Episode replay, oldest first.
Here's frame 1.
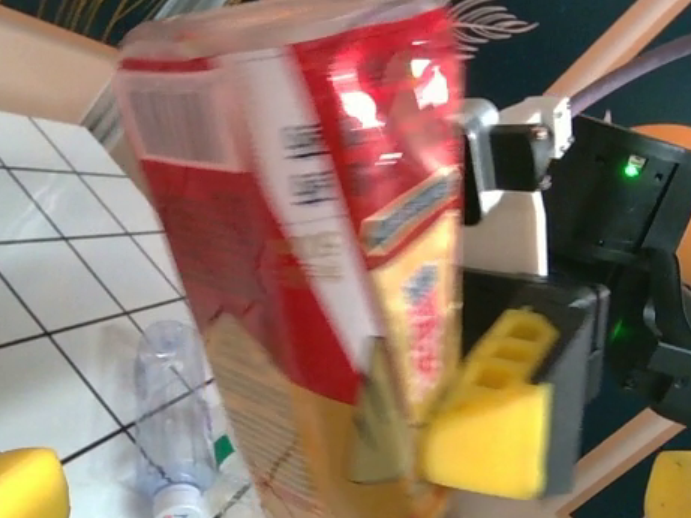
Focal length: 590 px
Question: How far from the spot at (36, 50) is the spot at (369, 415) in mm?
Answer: Approx. 693 millimeters.

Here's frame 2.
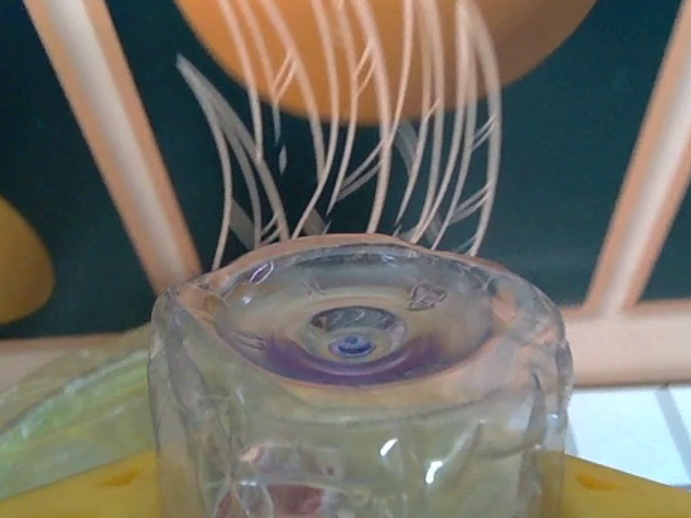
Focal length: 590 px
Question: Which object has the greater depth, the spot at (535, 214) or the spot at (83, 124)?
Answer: The spot at (535, 214).

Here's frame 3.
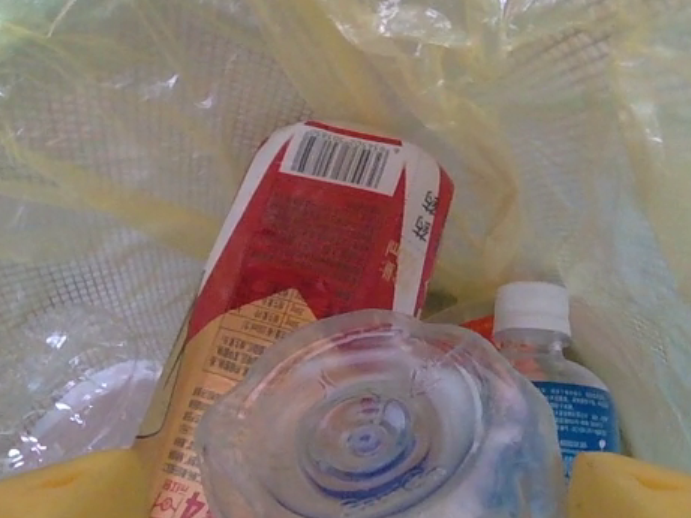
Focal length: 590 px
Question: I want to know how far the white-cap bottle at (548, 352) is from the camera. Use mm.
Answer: Approx. 236 millimeters.

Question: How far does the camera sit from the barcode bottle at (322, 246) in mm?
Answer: Approx. 161 millimeters.

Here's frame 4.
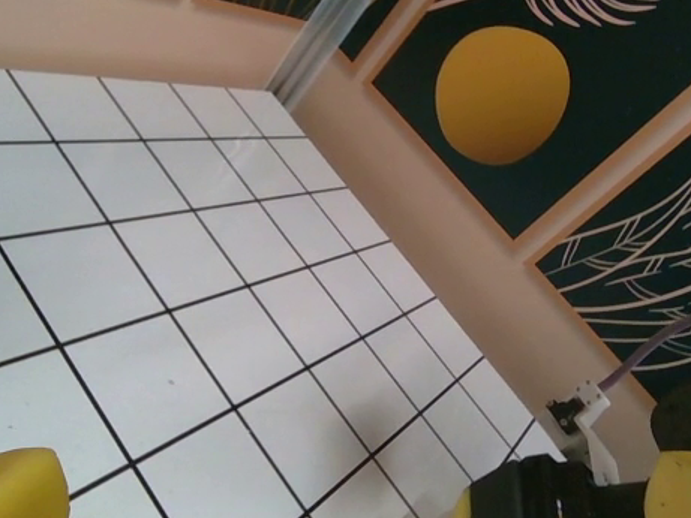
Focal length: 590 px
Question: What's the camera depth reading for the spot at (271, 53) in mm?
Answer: Approx. 859 millimeters.

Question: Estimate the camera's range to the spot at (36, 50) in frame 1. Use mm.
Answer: Approx. 668 millimeters.

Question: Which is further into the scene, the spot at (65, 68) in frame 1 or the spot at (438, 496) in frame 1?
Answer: The spot at (65, 68) in frame 1.

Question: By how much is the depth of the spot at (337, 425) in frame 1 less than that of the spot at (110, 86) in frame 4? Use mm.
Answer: 516 millimeters.

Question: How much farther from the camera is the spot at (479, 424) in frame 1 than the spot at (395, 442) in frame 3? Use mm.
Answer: 54 millimeters.

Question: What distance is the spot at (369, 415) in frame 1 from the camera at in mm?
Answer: Approx. 139 millimeters.

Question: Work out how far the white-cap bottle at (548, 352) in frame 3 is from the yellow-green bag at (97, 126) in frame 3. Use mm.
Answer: Approx. 182 millimeters.

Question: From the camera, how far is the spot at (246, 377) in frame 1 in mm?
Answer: Approx. 143 millimeters.

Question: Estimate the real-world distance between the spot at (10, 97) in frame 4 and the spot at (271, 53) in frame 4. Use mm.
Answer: Approx. 401 millimeters.

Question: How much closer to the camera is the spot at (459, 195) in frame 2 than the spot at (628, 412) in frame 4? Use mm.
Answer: 350 millimeters.

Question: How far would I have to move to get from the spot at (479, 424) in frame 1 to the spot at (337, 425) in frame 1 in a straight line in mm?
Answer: Approx. 40 millimeters.

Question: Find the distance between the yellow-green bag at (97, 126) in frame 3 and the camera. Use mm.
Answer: Approx. 161 millimeters.

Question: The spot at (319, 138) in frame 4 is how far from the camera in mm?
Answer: Approx. 926 millimeters.

